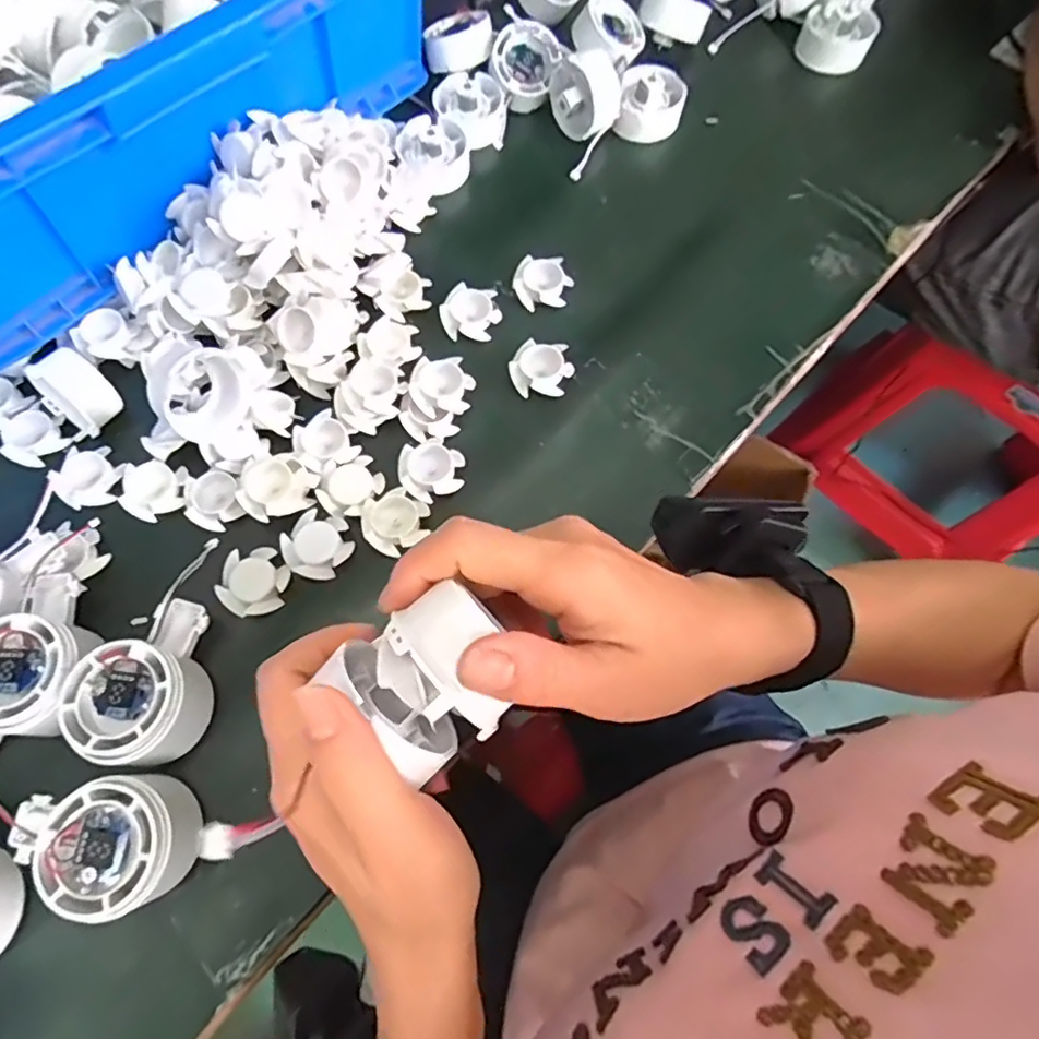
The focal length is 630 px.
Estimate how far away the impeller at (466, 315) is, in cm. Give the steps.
Opposite edges: (439, 313), (502, 313)
True span ≈ 4.3 cm
Apparent span = 502 - 439 = 63 px
Depth = focal length × true span / apparent span = 630 × 4.3 / 63 = 43.0 cm
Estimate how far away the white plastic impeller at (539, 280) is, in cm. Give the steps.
Opposite edges: (511, 284), (573, 284)
True span ≈ 4.4 cm
Apparent span = 573 - 511 = 62 px
Depth = focal length × true span / apparent span = 630 × 4.4 / 62 = 44.7 cm
